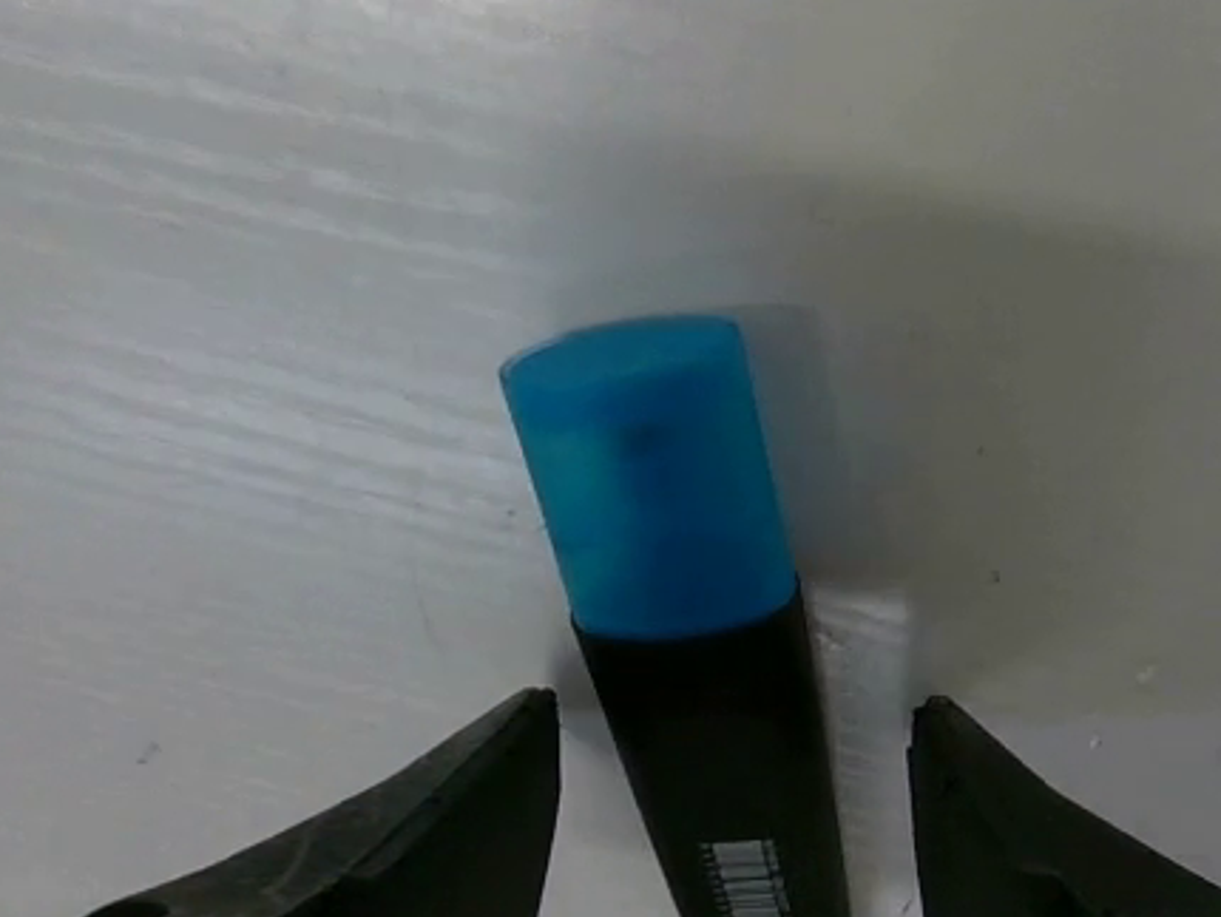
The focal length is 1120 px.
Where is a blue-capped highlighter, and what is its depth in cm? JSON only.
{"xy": [697, 640], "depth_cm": 12.5}
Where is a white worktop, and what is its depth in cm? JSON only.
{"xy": [1205, 242], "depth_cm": 11.3}
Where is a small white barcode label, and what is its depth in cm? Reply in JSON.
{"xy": [751, 901], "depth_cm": 15.3}
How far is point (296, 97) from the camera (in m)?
0.11
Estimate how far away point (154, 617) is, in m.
0.15
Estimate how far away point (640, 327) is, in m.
0.12
